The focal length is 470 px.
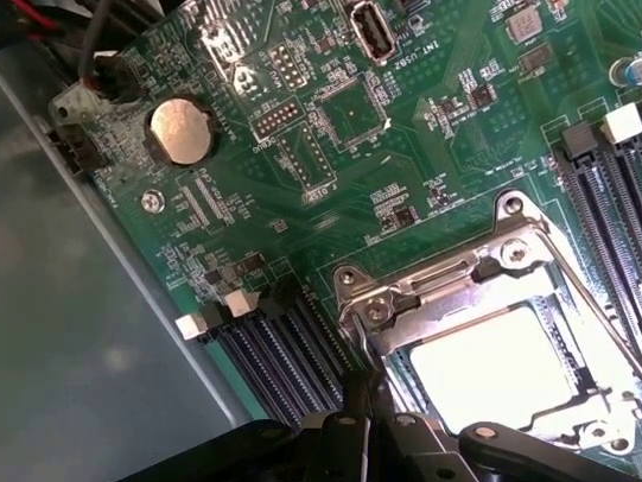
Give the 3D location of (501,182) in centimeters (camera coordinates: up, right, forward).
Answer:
(1.7, 5.3, 13.6)

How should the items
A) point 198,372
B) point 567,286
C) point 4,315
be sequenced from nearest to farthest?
point 4,315 < point 567,286 < point 198,372

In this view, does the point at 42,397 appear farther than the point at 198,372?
No

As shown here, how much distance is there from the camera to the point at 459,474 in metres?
0.082

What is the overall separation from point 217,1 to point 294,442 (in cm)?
12.0

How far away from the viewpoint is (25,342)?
11.8 centimetres

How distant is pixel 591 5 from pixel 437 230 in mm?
71

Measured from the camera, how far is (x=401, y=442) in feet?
0.321

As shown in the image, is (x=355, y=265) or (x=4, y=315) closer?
(x=4, y=315)

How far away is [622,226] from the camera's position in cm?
13.1

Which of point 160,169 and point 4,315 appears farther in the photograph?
point 160,169

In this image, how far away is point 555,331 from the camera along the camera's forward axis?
14.3 centimetres

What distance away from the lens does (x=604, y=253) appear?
0.135 m

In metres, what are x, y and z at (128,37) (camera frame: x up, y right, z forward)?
(0.063, -0.060, 0.145)

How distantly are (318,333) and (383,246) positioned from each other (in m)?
0.038

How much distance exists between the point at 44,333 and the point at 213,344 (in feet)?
0.198

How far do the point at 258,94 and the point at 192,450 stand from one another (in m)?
0.098

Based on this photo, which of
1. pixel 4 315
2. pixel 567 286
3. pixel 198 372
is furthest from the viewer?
pixel 198 372

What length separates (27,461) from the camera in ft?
0.355

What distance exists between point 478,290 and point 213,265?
0.089m

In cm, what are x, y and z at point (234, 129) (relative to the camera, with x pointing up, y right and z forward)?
(3.4, -2.7, 14.6)

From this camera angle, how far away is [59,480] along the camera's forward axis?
112mm

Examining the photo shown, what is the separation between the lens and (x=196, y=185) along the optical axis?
0.507 ft
